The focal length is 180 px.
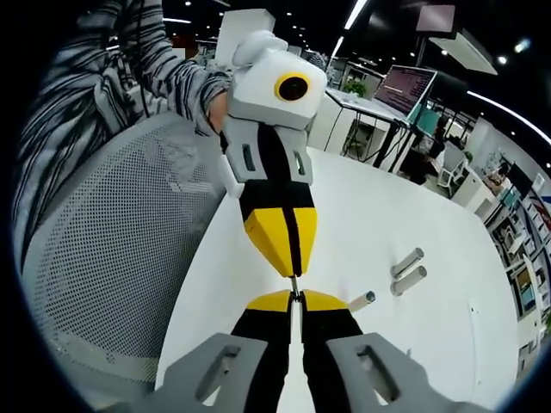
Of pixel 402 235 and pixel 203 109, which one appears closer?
pixel 203 109

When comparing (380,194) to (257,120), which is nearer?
(257,120)

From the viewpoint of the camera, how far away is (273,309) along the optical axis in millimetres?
83

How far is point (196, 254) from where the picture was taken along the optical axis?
0.223m

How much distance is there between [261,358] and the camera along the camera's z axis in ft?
0.145

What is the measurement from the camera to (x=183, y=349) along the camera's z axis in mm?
132

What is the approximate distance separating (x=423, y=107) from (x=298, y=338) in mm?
1930

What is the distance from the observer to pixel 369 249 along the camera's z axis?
290 millimetres

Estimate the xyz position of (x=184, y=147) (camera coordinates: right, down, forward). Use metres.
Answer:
(-0.163, -0.100, 0.245)

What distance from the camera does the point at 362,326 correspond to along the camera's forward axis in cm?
19.2

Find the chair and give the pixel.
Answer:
[112,257]

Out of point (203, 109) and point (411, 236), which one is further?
point (411, 236)

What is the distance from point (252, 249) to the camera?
0.250m

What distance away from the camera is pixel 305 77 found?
107 mm

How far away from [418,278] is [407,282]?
0.022 m

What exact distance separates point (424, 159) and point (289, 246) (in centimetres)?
236.6

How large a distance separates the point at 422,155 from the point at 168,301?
8.083 ft

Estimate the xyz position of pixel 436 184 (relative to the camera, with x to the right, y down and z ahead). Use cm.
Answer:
(189.6, -32.5, 172.1)
